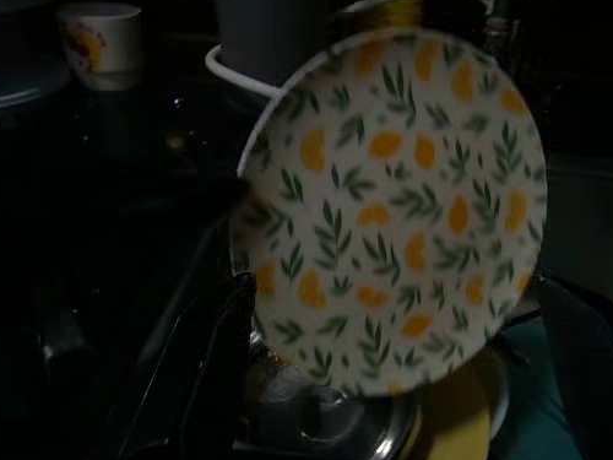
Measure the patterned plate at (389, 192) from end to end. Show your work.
Real size ≈ 19.1 cm
Endpoints: (389, 30), (389, 391)
Apparent size = 391 − 30 = 361 px
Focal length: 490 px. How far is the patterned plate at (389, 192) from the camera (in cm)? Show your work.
Distance from the camera = focal length × real size / apparent size = 490 × 19.1 / 361 = 25.9 cm
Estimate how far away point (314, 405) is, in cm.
34.0
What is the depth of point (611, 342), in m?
0.08
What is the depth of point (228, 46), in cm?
48.1
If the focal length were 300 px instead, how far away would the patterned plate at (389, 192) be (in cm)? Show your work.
Distance from the camera = focal length × real size / apparent size = 300 × 19.1 / 361 = 15.9 cm
